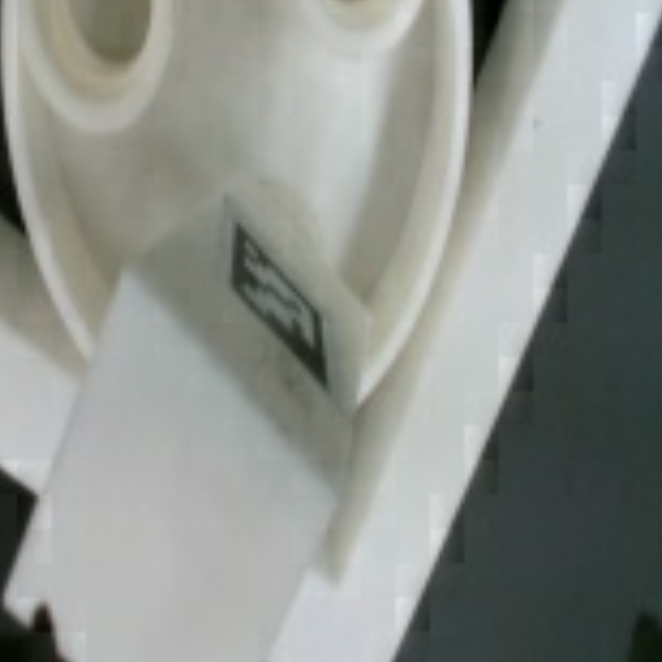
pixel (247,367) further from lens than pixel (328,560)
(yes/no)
no
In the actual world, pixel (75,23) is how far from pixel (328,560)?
10.0 cm
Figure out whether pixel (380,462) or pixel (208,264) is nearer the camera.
pixel (208,264)
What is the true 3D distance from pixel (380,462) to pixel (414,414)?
1.2 cm
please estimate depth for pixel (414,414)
16.9 cm
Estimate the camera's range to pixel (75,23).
16.2 cm
